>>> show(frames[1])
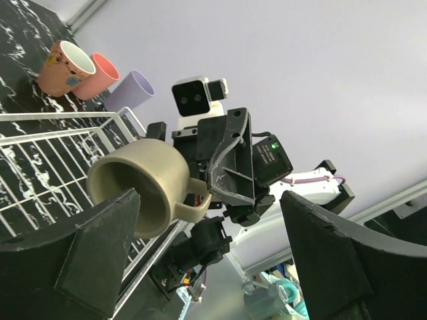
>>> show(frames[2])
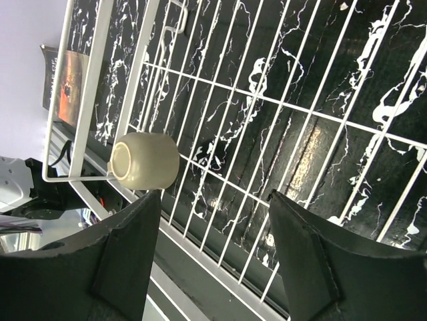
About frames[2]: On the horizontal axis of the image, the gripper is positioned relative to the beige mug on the right.
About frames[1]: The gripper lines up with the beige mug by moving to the left.
